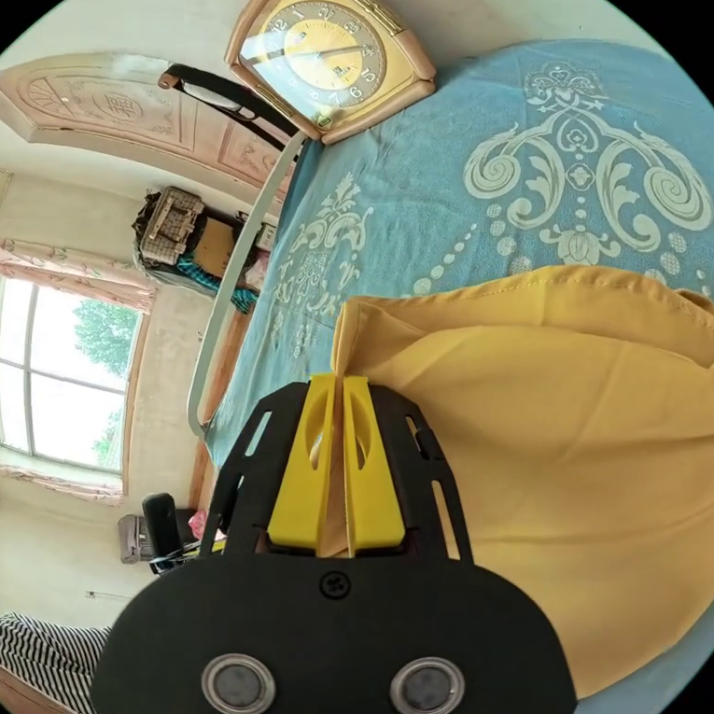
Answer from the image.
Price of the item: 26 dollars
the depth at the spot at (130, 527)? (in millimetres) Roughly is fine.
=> 2098 mm
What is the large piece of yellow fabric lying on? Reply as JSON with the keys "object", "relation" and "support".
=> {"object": "yellow fabric", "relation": "on", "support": "blue patterned cloth"}
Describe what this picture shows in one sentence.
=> A black and yellow gripper holds the edge of a yellow cloth over a blue patterned surface in a room with a window and a clock.
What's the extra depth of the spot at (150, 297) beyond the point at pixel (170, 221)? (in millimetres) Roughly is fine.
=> 602 mm
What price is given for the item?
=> The price given is 26 dollars.
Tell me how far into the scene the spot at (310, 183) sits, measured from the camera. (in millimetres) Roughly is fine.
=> 556 mm
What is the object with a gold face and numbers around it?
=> It is a clock.
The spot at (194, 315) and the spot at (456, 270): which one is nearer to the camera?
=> the spot at (456, 270)
